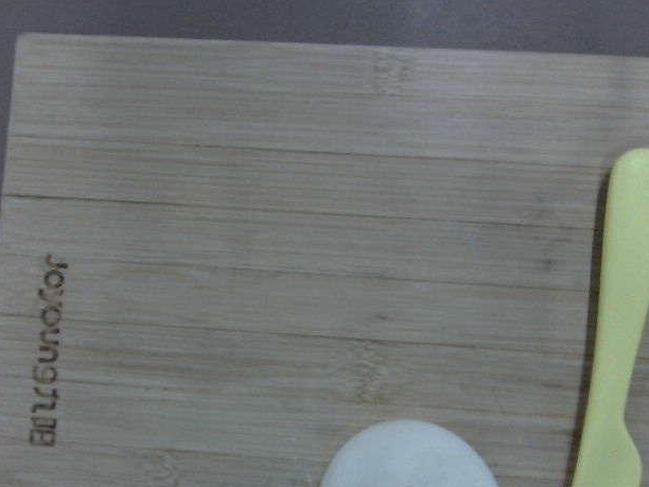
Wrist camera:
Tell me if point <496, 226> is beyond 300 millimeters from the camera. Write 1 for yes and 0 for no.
0

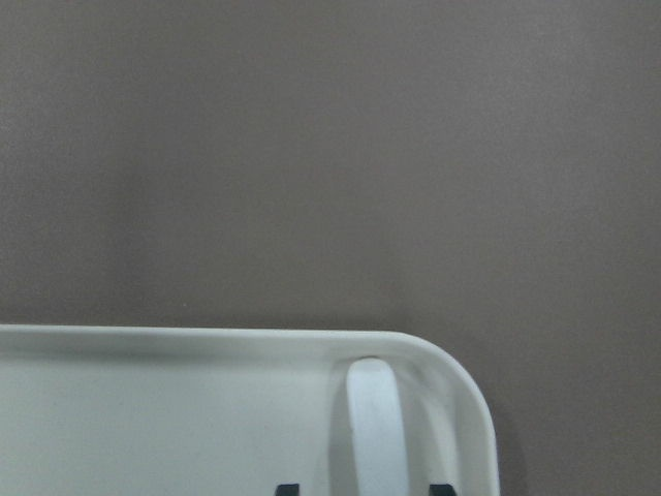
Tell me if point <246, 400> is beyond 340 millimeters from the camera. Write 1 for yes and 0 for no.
0

